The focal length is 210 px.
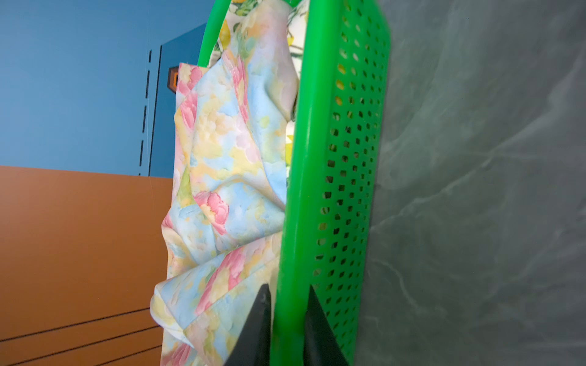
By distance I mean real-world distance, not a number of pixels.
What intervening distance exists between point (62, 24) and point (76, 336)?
14.92 inches

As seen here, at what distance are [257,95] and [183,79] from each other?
14.8 cm

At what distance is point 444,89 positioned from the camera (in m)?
0.123

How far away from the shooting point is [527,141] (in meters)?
0.095

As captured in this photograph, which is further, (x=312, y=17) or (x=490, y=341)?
(x=490, y=341)

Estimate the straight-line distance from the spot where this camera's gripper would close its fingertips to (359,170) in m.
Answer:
0.076

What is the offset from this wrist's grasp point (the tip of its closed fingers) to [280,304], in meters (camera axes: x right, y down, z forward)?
(-0.001, -0.008, -0.021)

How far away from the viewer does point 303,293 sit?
0.073 m

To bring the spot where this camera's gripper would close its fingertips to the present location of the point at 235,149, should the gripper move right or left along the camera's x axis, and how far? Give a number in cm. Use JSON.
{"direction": "left", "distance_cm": 4.0}

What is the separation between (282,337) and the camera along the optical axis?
0.235 ft

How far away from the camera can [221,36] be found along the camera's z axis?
18.8cm

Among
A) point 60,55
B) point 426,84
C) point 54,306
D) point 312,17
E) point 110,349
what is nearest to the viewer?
point 312,17

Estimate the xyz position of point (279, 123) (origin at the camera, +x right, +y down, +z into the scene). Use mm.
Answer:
(-4, -30, 122)

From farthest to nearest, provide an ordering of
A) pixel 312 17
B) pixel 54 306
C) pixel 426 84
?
pixel 54 306 > pixel 426 84 > pixel 312 17

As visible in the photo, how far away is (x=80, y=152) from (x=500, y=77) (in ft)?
1.305

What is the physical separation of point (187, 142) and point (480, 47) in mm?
230

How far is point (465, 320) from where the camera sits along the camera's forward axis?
10.8cm

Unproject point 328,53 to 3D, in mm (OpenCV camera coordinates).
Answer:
(15, -41, 72)

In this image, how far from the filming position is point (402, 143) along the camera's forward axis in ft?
0.464

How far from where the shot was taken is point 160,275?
1.096 ft

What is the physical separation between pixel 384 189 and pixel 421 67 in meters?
0.079

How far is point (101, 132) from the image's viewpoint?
0.264 meters

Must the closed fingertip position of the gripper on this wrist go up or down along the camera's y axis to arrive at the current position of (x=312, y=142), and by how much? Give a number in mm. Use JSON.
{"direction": "up", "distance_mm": 62}

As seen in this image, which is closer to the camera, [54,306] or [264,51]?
[264,51]

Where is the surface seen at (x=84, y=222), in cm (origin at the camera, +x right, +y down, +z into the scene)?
(-26.7, 5.6, 27.1)

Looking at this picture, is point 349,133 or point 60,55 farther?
point 60,55
